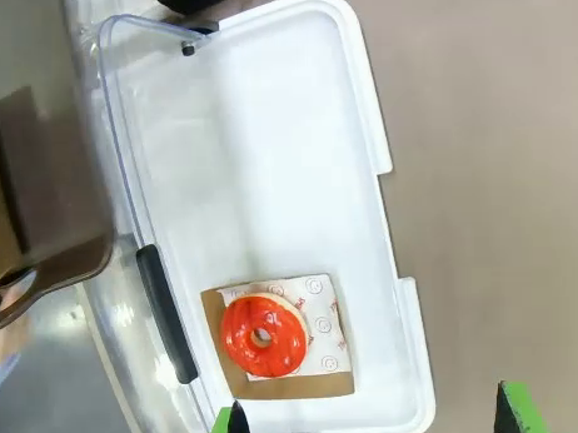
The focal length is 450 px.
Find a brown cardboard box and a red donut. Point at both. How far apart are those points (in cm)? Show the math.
Brown cardboard box: at (335, 384), depth ~ 45.1 cm
Red donut: at (263, 329), depth ~ 42.6 cm
Difference in the image plane ~ 9.1 cm
Depth difference = 45.1 - 42.6 = 2.5 cm
Total distance = sqrt(difference in the image plane**2 + depth difference**2) = sqrt(9.1**2 + 2.5**2) = 9.4 cm
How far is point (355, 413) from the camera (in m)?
0.470
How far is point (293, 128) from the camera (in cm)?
40.0
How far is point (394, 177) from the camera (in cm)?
39.8
